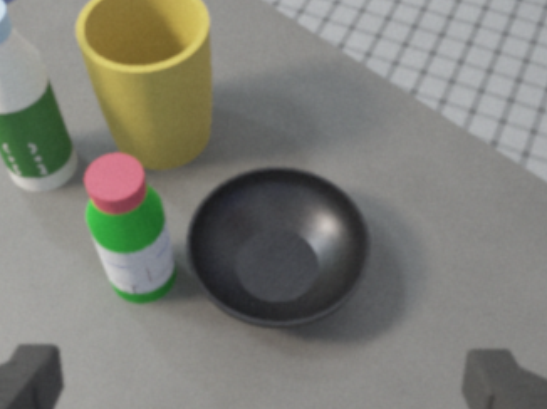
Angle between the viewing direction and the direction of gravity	34 deg
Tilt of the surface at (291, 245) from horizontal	0 deg
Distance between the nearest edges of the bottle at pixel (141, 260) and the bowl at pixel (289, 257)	0.009 meters
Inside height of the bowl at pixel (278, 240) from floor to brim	0.030 meters
